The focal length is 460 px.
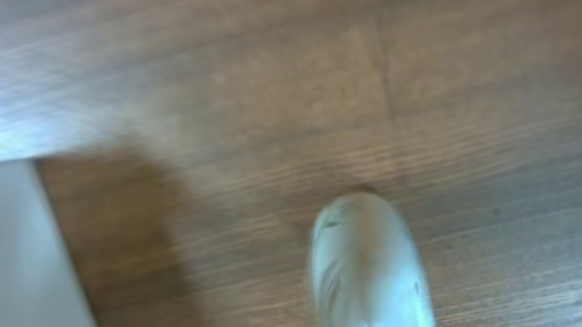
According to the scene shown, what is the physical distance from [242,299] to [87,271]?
0.303ft

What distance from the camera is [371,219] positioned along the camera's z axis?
25.3cm

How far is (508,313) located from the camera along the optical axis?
25.7 centimetres

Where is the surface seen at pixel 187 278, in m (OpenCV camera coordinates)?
(-0.060, 0.068, 0.273)

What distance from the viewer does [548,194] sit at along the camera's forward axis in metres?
0.25

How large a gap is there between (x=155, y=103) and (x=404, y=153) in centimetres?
14.2

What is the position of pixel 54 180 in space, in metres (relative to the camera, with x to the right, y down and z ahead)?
(-0.134, 0.010, 0.274)

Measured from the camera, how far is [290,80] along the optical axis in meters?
0.26

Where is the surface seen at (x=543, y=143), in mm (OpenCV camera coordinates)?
(143, -11, 246)

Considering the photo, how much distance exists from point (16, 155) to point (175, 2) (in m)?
0.13

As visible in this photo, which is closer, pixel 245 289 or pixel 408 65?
pixel 408 65

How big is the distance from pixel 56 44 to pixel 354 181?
0.18 m

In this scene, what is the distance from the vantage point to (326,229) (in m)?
0.26

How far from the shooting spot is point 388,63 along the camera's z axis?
0.25 metres

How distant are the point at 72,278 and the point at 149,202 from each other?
0.215 ft

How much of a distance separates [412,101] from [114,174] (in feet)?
0.57

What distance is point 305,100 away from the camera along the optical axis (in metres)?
0.26

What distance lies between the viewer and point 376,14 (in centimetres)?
24.8

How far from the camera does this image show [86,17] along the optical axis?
26.4 centimetres

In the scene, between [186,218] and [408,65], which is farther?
[186,218]
